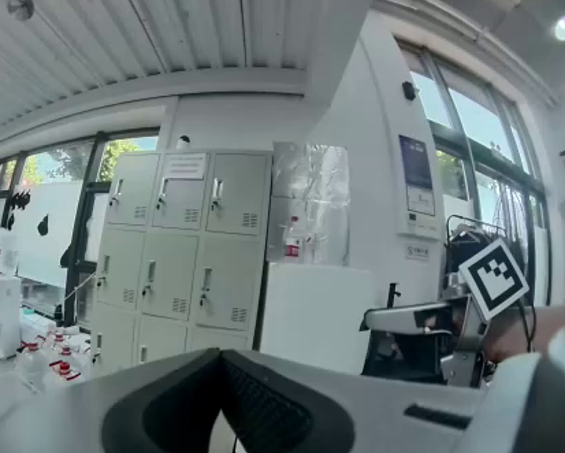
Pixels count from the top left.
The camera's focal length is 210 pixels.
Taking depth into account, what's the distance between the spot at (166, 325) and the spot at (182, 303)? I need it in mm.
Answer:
146 mm
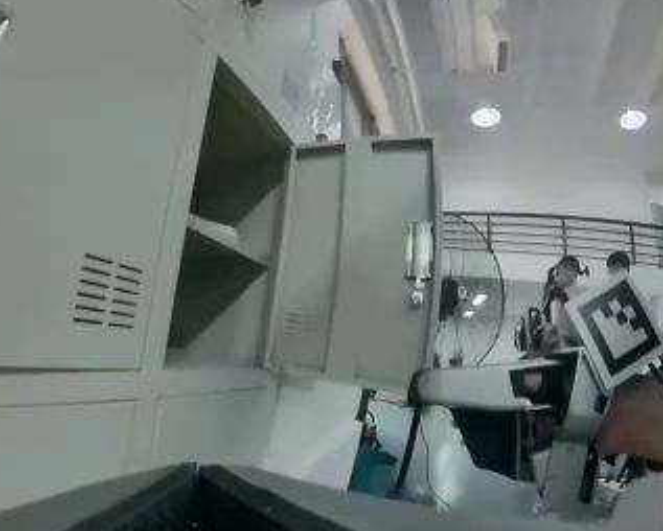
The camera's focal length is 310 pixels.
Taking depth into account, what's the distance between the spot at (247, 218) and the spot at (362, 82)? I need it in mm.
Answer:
4832 mm
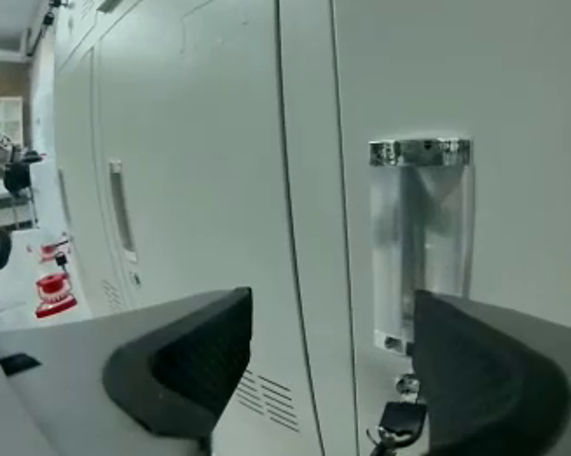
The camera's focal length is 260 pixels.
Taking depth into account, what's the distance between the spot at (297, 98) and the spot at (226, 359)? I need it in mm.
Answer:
111 mm
